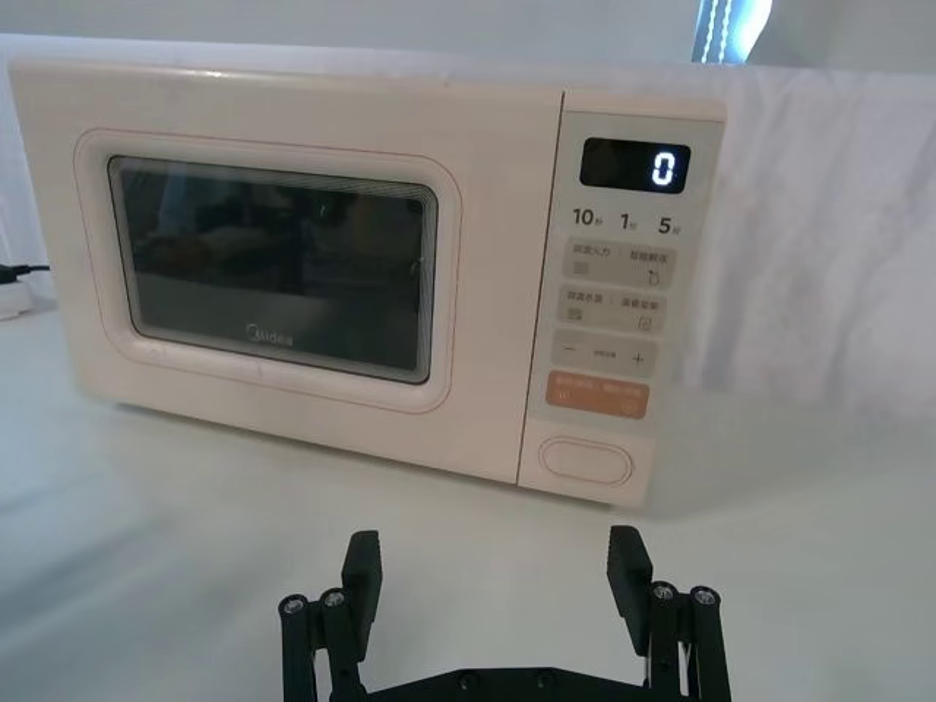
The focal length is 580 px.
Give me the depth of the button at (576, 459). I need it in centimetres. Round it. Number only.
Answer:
36
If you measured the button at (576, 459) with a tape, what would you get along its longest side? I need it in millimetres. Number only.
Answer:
56
